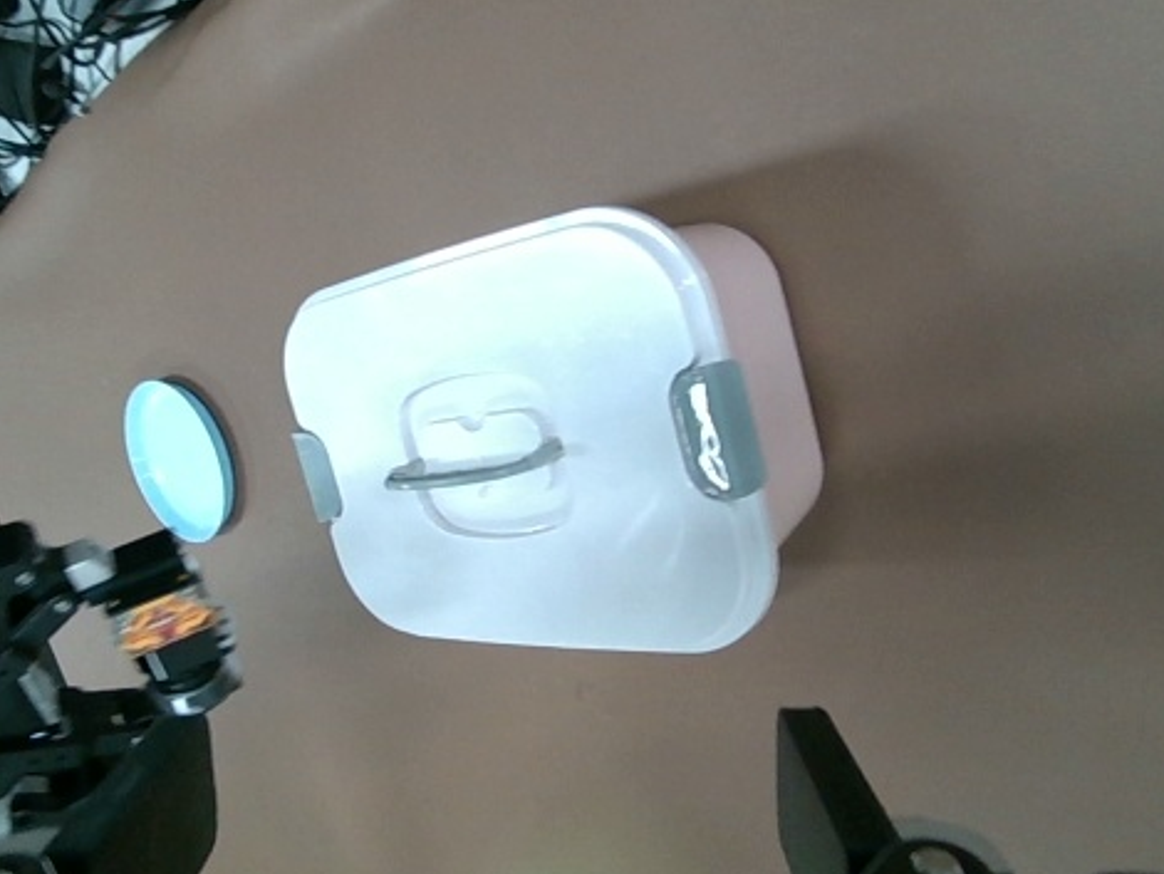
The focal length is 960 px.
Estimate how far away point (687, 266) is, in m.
0.45
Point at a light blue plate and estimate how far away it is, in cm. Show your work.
Pixel: (182, 461)
Opposite edges: (149, 382), (212, 538)
Size in the image = sqrt((212 - 149)^2 + (538 - 382)^2) = 168 px
Physical size ≈ 18.3 cm
Distance from the camera = focal length * physical size / size in the image = 960 * 18.3 / 168 = 104.6 cm
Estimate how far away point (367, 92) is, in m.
0.75
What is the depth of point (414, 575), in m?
0.62
